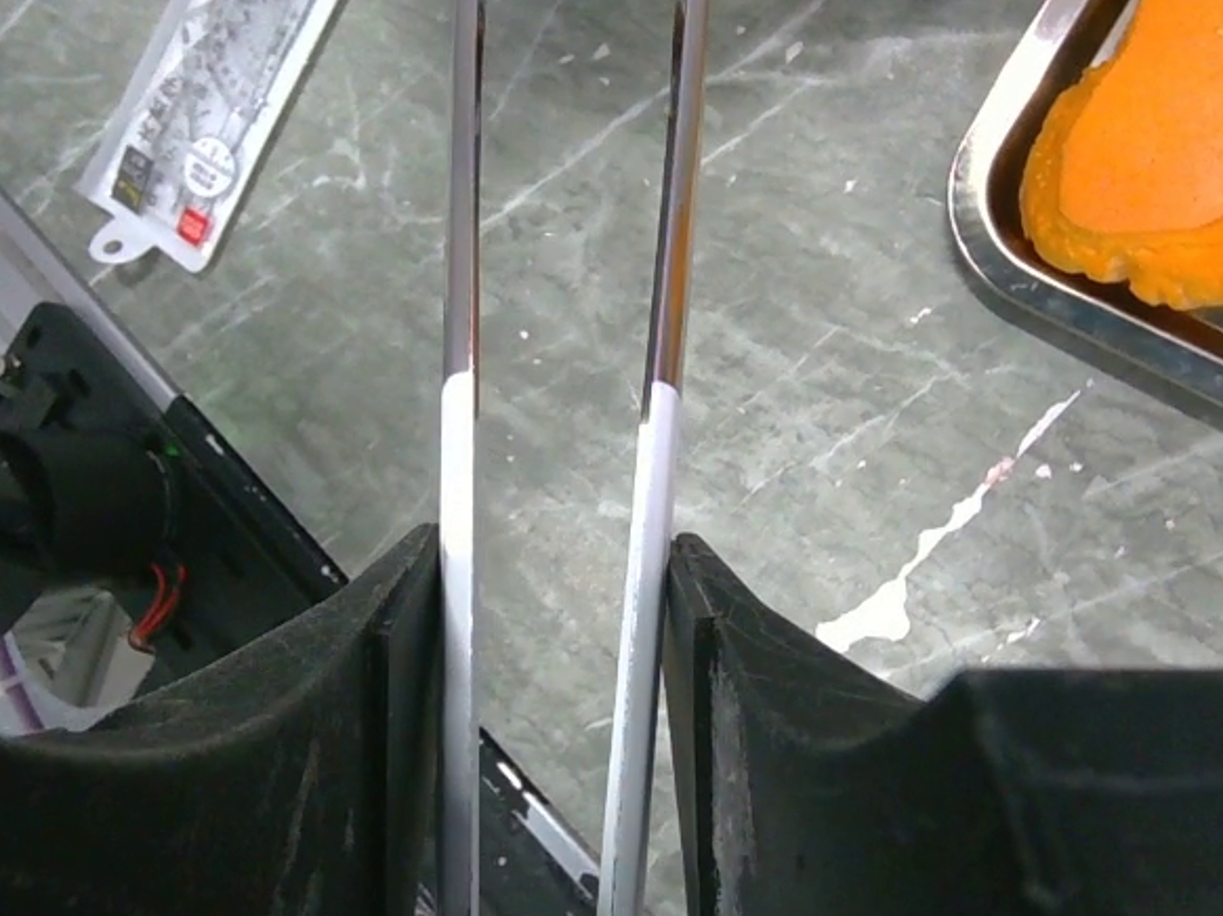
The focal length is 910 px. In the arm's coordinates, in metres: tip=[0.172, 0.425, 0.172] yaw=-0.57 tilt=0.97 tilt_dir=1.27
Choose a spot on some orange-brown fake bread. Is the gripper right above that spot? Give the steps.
Orange-brown fake bread: at (1200, 127)
Spot straight below the gripper: (757, 517)
Offset right in the picture ≈ 0.120 m
Offset up in the picture ≈ 0.102 m
Picture right, in the arm's axes = (cos(yaw), sin(yaw)) = (cos(-0.57), sin(-0.57)) = (0.842, -0.540)
Picture up, in the arm's axes = (-sin(yaw), cos(yaw)) = (0.540, 0.842)
Move = offset right · picture right + offset up · picture up = 0.120 · (0.842, -0.540) + 0.102 · (0.540, 0.842) = (0.156, 0.021) m
Target = tip + move = (0.172, 0.425) + (0.156, 0.021) = (0.328, 0.446) m
Distance to move = √(0.156² + 0.021²) = 0.157 m
Lined up (within 0.02 m)? 0.157 ≥ 0.02, so no
